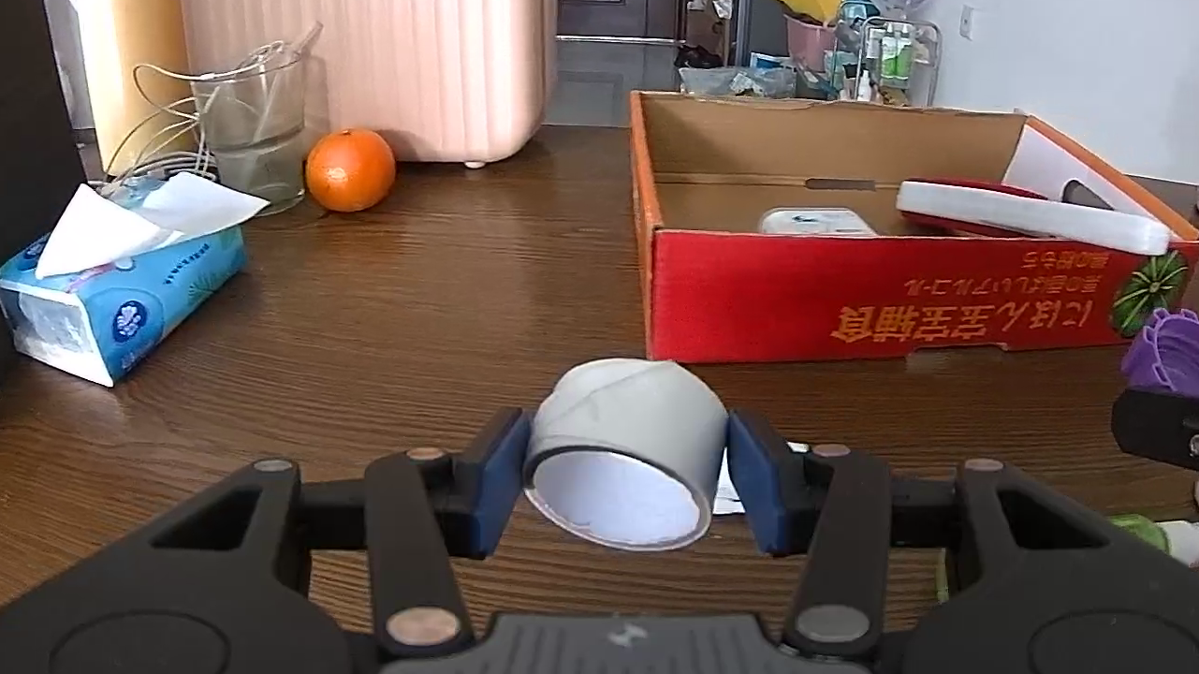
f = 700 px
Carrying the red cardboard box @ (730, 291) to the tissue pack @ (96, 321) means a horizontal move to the left in the frame.
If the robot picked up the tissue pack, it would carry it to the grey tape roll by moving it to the right in the frame.
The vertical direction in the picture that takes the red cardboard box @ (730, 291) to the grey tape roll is down.
